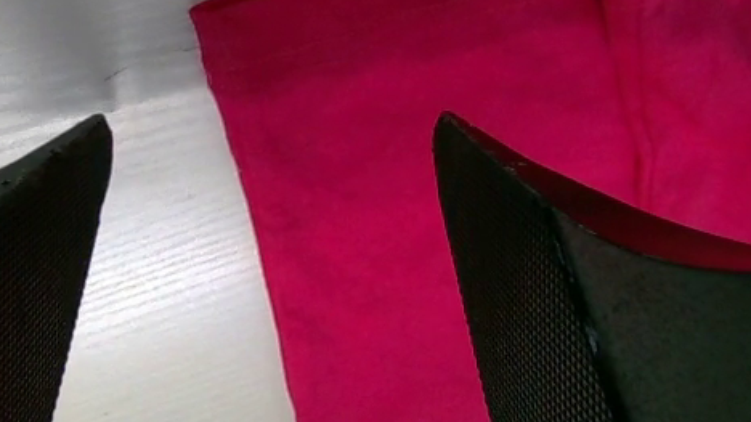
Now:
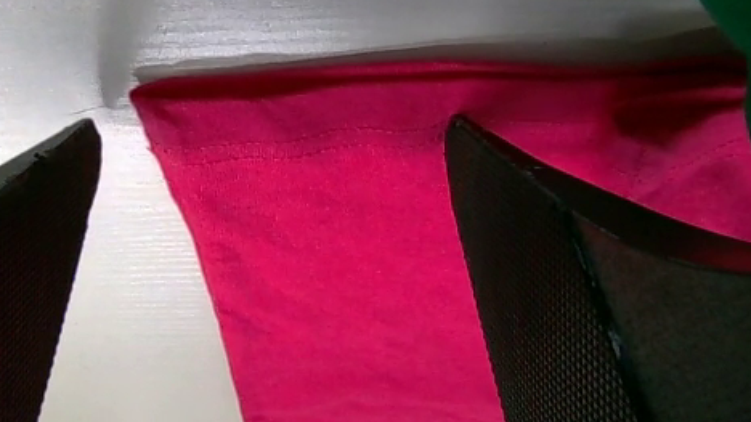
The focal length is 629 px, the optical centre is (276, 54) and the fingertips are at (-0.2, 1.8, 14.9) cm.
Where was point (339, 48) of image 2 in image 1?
out of view
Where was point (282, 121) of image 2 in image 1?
[321, 23]
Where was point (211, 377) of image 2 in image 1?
out of view
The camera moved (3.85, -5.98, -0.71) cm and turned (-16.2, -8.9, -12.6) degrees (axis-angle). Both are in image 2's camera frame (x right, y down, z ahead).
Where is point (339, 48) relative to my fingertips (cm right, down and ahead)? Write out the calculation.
Match in image 1: out of view, so can't triangulate
Depth by eye ≈ 13.5 cm
Right of the camera = (x - centre x) × depth / focal length = (339 - 276) × 13.5 / 629 = 1.4 cm
Down from the camera = (y - centre y) × depth / focal length = (48 - 54) × 13.5 / 629 = -0.1 cm
Offset = (right, down, depth) - fingertips = (1.4, -0.1, 13.5) - (-0.2, 1.8, 14.9) = (1.6, -1.9, -1.4) cm
Would closing now pinch that exact spot? no
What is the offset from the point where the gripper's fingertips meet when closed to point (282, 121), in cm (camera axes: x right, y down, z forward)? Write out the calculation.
Match in image 1: (321, 23)
Lens distortion: small
With the camera's turn undone = (321, 23) rotated by (16.2, 8.9, 12.6) degrees = (453, -142)
Disparity in y = -142 - 121 = -263 px
Pixels from centre = -142 - 54 = -196 px
Depth = (focal length × move down - pixels from centre × move ahead) / disparity = (629 × (-5.98) - (-196) × (-0.71)) / (-263) = (-3761.42 - 139.16) / (-263) = -3900.58 / (-263) = 14.8 cm
Right of the camera = (x - centre x) × depth / focal length = (282 - 276) × 14.8 / 629 = 0.1 cm
Down from the camera = (y - centre y) × depth / focal length = (121 - 54) × 14.8 / 629 = 1.6 cm
Offset = (right, down, depth) - fingertips = (0.1, 1.6, 14.8) - (-0.2, 1.8, 14.9) = (0.3, -0.2, -0.1) cm
Would closing now pinch that exact spot? yes
